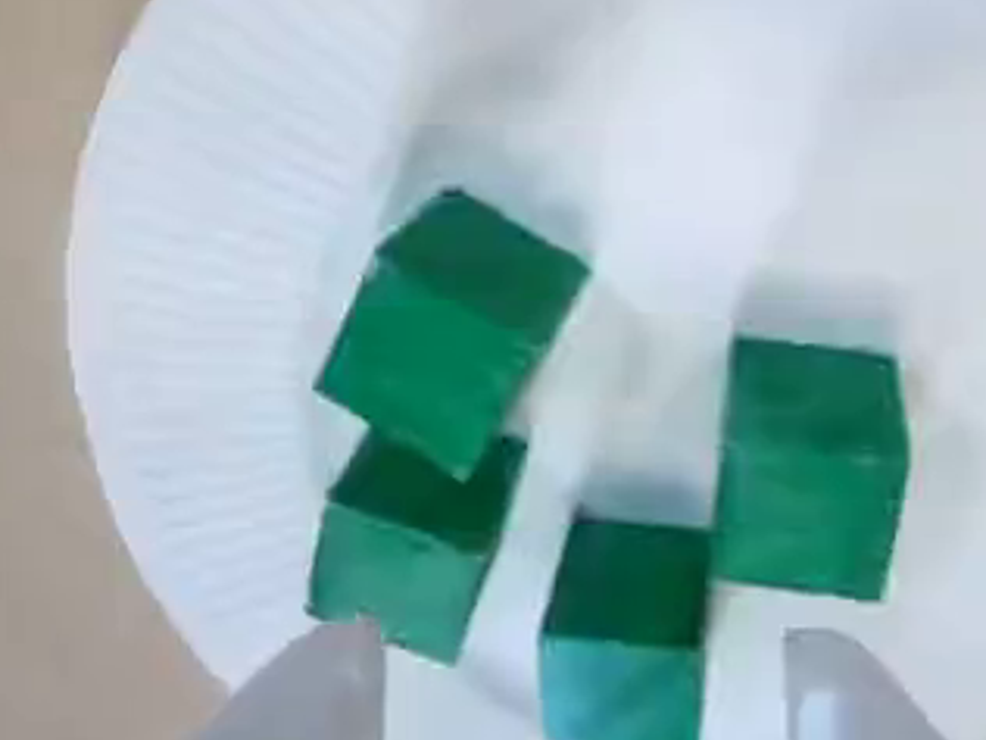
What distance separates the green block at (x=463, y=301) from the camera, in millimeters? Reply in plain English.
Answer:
The range from the camera to the green block at (x=463, y=301) is 119 mm.
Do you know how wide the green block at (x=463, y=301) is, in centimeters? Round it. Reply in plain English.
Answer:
The green block at (x=463, y=301) is approximately 2 cm in width.
